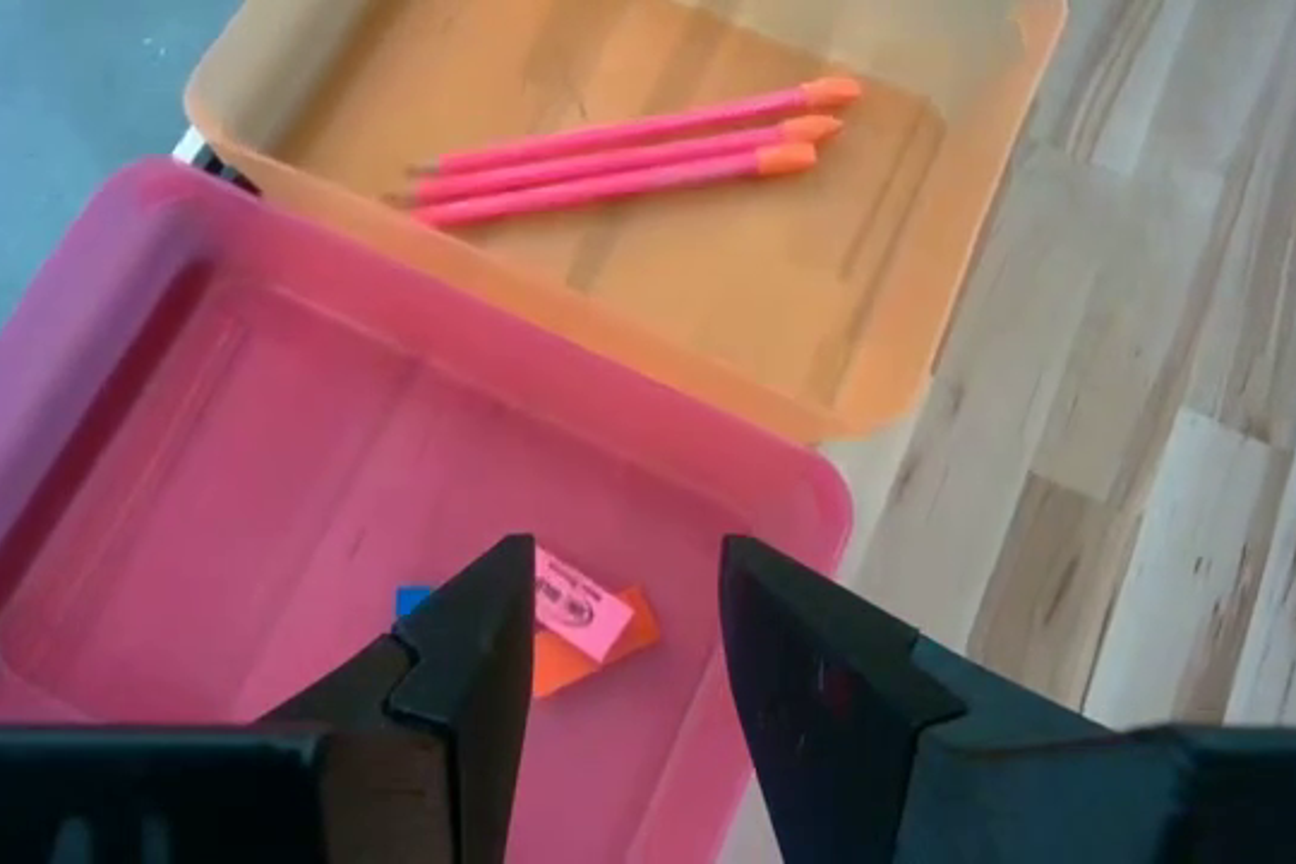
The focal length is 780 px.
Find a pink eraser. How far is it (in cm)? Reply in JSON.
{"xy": [582, 613], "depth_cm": 25.9}
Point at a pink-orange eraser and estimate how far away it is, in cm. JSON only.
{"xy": [560, 663], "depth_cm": 26.1}
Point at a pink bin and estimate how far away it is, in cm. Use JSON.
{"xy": [258, 428], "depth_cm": 29.3}
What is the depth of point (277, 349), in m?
0.300
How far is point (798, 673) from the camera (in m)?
0.080
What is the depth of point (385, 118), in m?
0.323
